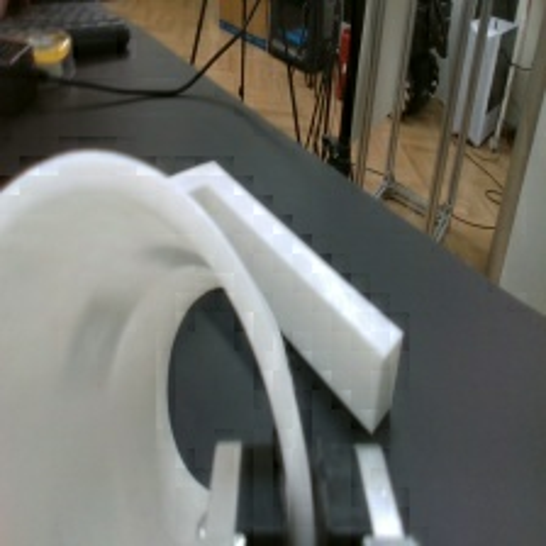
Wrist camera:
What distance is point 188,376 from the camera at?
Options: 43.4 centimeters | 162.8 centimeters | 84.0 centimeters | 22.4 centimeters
22.4 centimeters
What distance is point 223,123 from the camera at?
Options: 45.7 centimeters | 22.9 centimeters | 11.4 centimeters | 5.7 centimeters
45.7 centimeters
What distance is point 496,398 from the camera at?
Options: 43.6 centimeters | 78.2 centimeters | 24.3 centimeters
24.3 centimeters
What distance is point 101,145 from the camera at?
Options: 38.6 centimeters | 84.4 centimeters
38.6 centimeters
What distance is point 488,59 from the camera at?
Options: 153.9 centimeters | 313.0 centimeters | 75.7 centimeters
313.0 centimeters
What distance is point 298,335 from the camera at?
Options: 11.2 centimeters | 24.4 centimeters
24.4 centimeters
